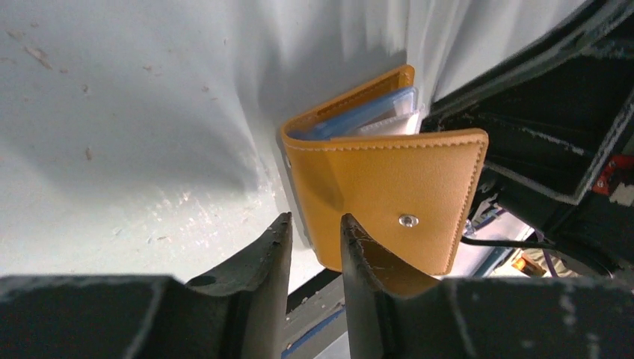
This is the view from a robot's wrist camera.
Point x=195, y=23 lies at roughly 9.4 cm from the camera.
When point x=107, y=271 and point x=108, y=84 are compared by camera distance, the farther is point x=107, y=271.
Of the pair point x=405, y=233 and point x=320, y=292, the one farther out is point x=320, y=292.
As the crow flies, point x=108, y=84 to point x=320, y=292 is 20.5 cm.
The direct distance between point x=405, y=233 and point x=149, y=34 works out to 13.3 cm.
The segment joining point x=195, y=23 and point x=107, y=271 has a length of 9.8 cm.
Point x=269, y=112 has a depth from the camera of 12.8 cm.
